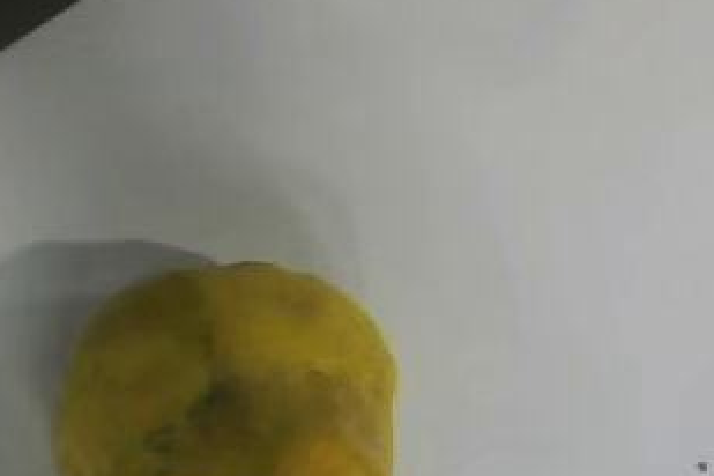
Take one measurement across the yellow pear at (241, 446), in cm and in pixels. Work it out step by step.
Actual span ≈ 6.3 cm
Edge pixels: (55, 437), (392, 455)
Apparent span = √((392 - 55)² + (455 - 437)²) = 337 px
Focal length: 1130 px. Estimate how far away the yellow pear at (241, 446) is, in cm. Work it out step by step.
Distance from the camera = focal length × actual span / apparent span = 1130 × 6.3 / 337 = 21.1 cm
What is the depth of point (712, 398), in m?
0.32
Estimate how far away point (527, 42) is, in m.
0.31
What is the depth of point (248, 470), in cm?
18.6
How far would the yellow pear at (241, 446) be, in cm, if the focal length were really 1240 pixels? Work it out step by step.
Distance from the camera = focal length × actual span / apparent span = 1240 × 6.3 / 337 = 23.2 cm
